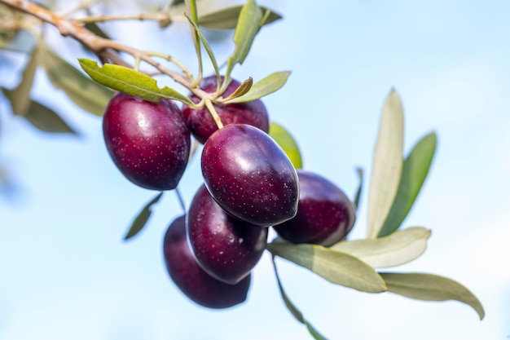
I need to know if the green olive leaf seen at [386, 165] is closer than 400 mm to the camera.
yes
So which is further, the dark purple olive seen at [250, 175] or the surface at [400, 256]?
the surface at [400, 256]
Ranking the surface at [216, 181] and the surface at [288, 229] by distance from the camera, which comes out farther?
the surface at [288, 229]
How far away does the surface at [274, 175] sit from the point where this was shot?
~193 mm
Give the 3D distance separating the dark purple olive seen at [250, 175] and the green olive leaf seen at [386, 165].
~73 mm
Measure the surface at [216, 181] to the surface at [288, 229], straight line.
~41 mm
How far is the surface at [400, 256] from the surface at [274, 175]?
~49 mm
